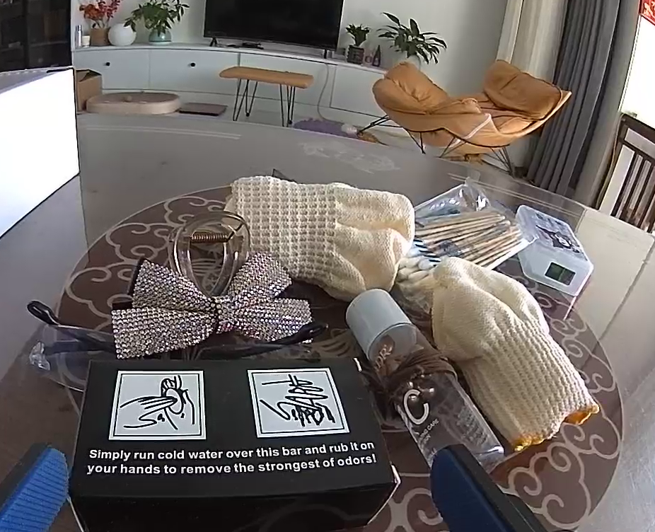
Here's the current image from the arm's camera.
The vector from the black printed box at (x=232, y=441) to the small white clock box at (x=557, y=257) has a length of 0.30 m.
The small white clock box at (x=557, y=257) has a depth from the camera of 0.32 m.
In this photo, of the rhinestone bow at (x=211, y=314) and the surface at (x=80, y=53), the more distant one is the surface at (x=80, y=53).
